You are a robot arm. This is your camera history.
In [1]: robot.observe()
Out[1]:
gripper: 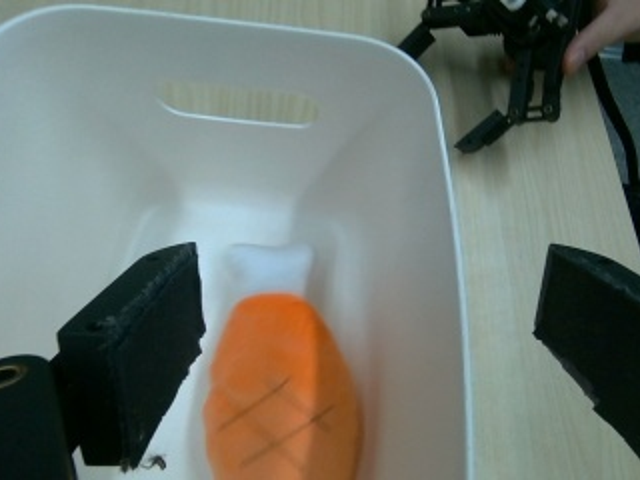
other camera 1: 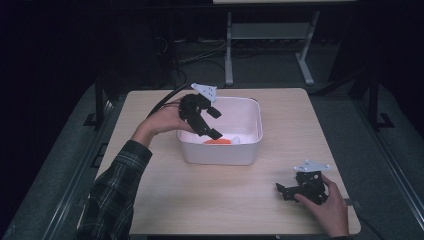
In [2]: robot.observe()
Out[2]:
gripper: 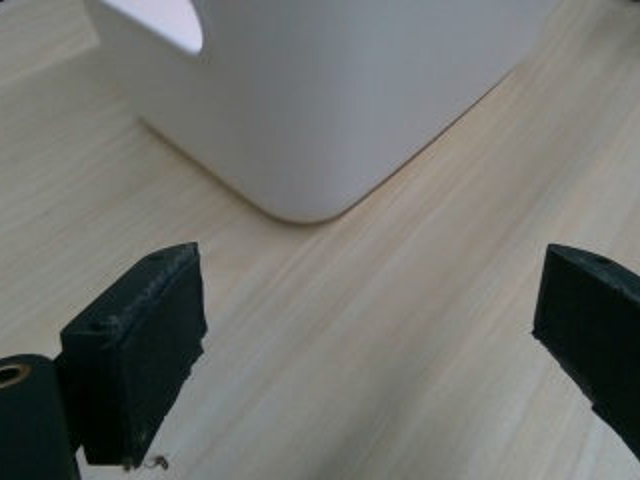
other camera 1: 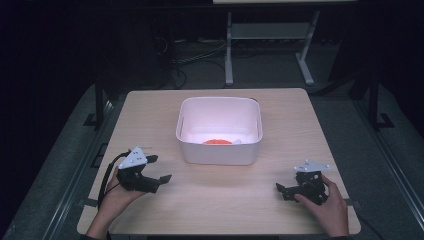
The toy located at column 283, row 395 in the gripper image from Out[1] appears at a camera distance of 20.8 cm.
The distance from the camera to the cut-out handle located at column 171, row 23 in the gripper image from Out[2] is 18.3 cm.
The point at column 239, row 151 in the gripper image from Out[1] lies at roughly 25.9 cm from the camera.
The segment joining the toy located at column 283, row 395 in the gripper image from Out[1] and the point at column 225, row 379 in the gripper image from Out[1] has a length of 3.1 cm.
